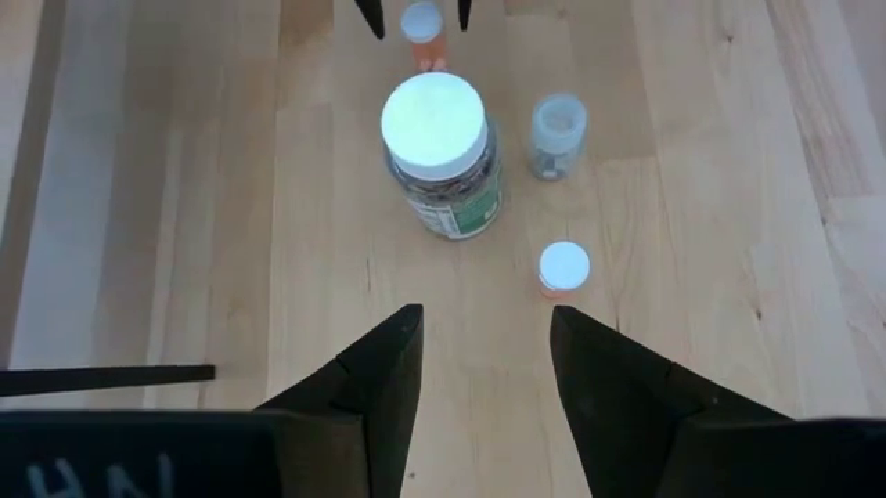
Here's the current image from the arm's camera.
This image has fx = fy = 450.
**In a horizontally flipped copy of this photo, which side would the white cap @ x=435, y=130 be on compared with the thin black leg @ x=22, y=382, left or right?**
left

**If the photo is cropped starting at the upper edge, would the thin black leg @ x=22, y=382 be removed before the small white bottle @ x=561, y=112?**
no

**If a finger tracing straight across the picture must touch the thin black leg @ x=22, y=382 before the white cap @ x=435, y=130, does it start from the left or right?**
left

